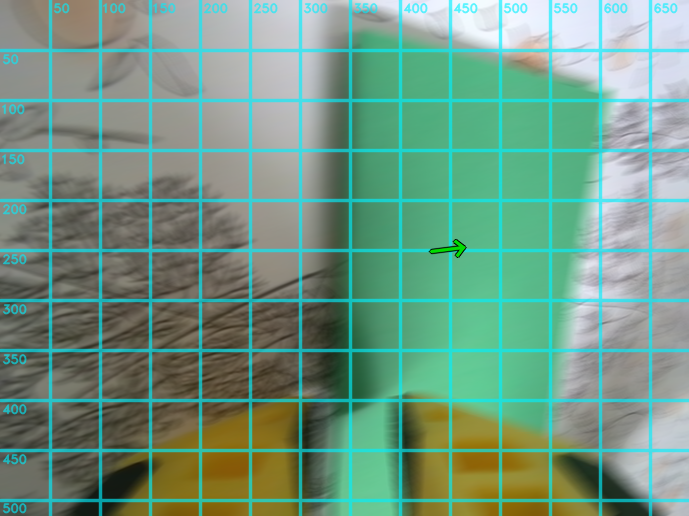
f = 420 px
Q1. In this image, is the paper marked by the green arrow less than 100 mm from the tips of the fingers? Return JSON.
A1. {"result": true}

